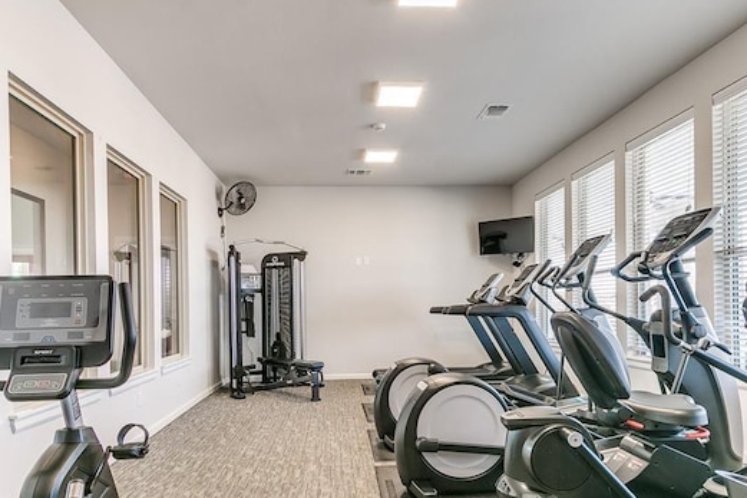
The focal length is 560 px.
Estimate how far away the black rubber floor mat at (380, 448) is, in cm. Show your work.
Endpoints: (372, 428), (379, 462)
Real span ~ 26.4 cm
Span in the image = sqrt((379 - 372)**2 + (462 - 428)**2) = 35 px
Distance = focal length * real span / span in the image = 560 * 26.4 / 35 = 422.4 cm
